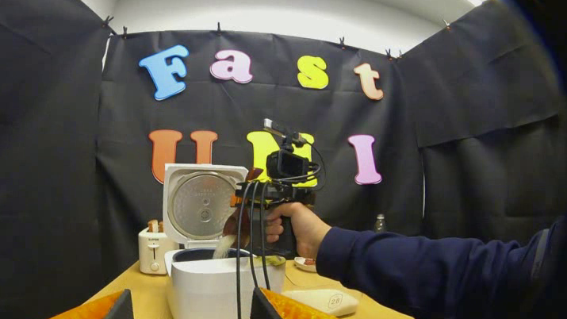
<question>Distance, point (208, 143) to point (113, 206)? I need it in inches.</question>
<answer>approximately 22.2 inches</answer>
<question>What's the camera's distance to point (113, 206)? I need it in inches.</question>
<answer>approximately 36.1 inches</answer>
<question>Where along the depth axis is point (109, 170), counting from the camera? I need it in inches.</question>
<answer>approximately 36.1 inches</answer>
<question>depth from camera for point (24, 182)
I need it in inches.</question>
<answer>approximately 19.2 inches</answer>
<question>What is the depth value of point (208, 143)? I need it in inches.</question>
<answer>approximately 45.1 inches</answer>
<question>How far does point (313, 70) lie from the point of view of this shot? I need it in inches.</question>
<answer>approximately 54.3 inches</answer>
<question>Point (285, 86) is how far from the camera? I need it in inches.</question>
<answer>approximately 51.6 inches</answer>
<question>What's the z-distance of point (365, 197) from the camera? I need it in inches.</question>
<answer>approximately 51.3 inches</answer>
